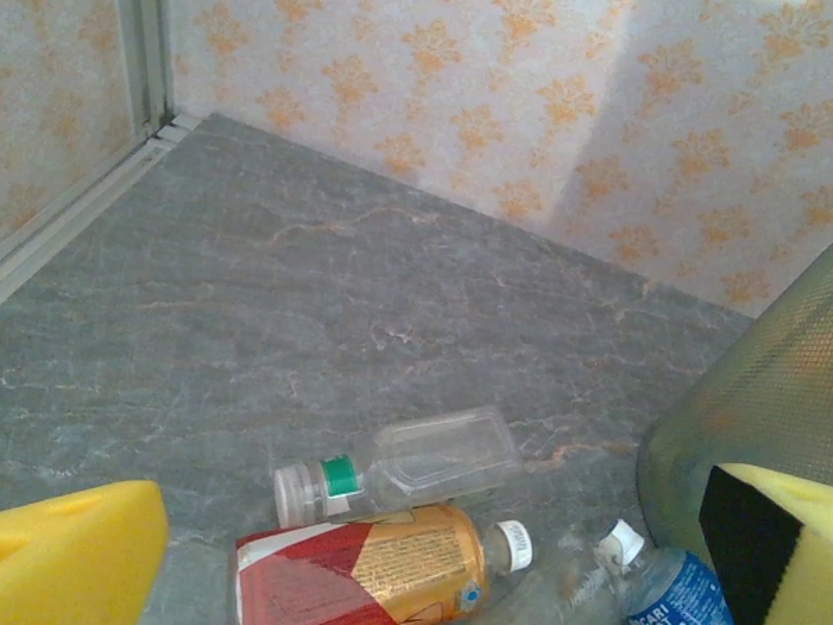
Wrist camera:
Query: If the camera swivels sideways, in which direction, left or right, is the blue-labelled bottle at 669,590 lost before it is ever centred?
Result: left
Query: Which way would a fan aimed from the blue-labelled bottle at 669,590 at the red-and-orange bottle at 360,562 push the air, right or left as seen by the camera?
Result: left
